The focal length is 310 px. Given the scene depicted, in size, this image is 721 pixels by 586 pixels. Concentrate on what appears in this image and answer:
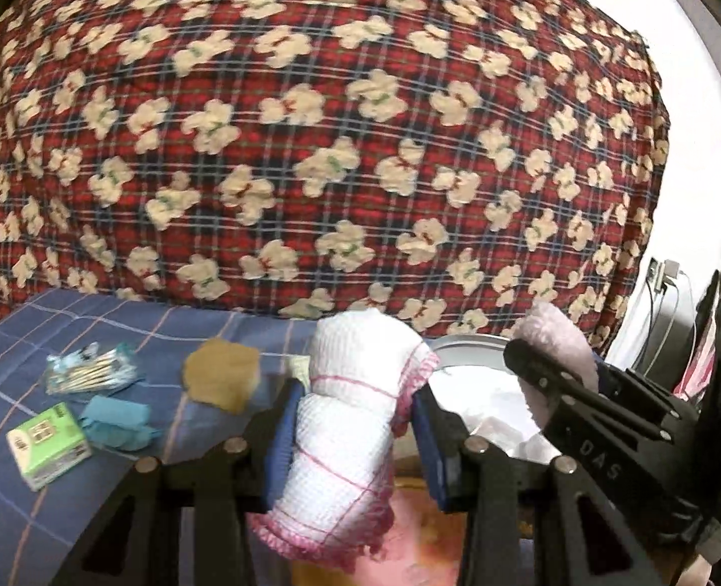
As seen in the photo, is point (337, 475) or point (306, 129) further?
point (306, 129)

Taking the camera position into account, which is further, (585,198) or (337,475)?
(585,198)

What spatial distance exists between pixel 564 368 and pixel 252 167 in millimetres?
368

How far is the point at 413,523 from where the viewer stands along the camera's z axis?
12.7 centimetres

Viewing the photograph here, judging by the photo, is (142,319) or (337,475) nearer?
(337,475)

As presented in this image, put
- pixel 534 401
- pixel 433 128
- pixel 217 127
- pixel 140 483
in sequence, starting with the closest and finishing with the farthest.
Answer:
pixel 140 483
pixel 534 401
pixel 217 127
pixel 433 128

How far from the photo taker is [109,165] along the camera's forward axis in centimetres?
28.6

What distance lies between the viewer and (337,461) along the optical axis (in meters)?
0.085

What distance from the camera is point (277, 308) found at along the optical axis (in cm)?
43.1

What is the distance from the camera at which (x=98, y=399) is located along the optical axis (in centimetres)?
17.6

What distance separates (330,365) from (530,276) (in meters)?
0.512

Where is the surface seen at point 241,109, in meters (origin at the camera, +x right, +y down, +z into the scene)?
(-0.142, -0.225, 0.306)

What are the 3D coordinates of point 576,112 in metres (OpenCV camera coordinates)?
(0.405, -0.346, 0.397)

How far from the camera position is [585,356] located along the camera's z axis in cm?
13.8

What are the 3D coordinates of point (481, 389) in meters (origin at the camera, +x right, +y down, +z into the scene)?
(0.157, 0.122, 0.360)

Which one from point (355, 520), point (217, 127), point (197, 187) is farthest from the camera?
point (197, 187)

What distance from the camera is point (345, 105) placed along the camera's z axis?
1.079ft

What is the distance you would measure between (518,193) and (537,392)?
0.400 meters

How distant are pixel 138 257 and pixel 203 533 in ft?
1.423

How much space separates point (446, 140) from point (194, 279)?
0.396m

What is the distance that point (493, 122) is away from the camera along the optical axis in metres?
0.375

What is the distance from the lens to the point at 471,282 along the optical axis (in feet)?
1.588

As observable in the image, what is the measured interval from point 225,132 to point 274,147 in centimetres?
6.5
